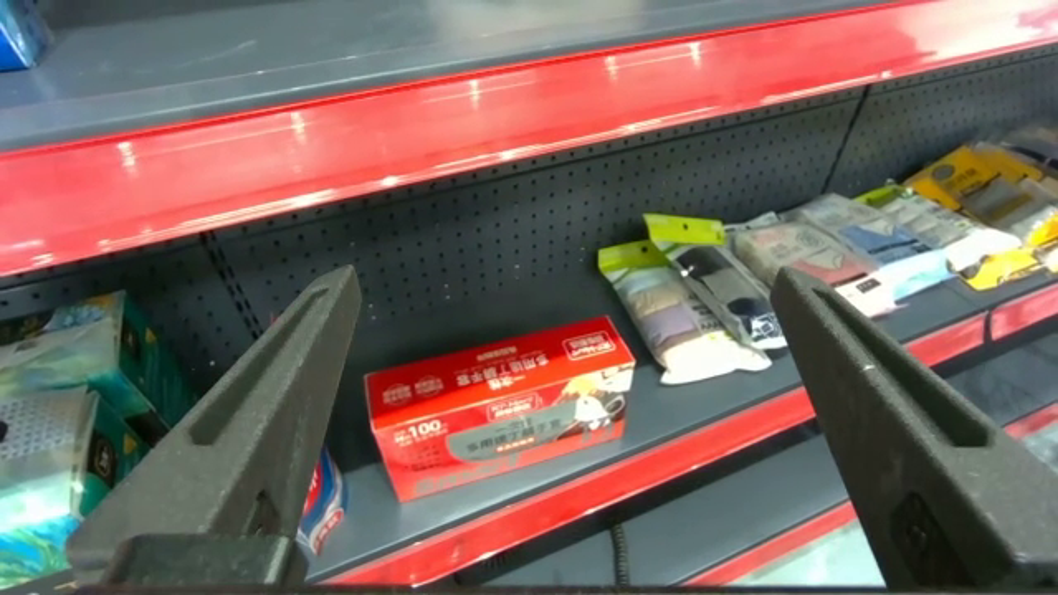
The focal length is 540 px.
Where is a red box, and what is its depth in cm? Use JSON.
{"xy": [483, 410], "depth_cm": 47.1}
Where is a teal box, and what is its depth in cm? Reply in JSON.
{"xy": [71, 448], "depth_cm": 36.5}
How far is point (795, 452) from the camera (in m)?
1.005
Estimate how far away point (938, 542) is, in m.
0.077
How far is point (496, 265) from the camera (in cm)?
73.3
